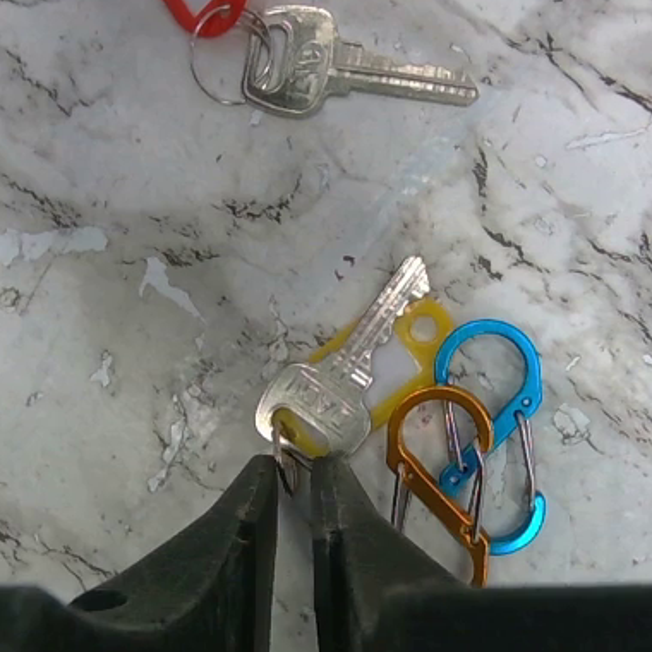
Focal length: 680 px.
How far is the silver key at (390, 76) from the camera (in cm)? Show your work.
Real span ~ 5.2 cm
Edge pixels: (249, 53), (477, 91)
Apparent span = sqrt((477 - 249)**2 + (91 - 53)**2) = 231 px
Depth = focal length * real span / apparent span = 680 * 5.2 / 231 = 15.3 cm
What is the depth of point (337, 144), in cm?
15.3
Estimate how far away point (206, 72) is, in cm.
15.6
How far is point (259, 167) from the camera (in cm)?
15.6
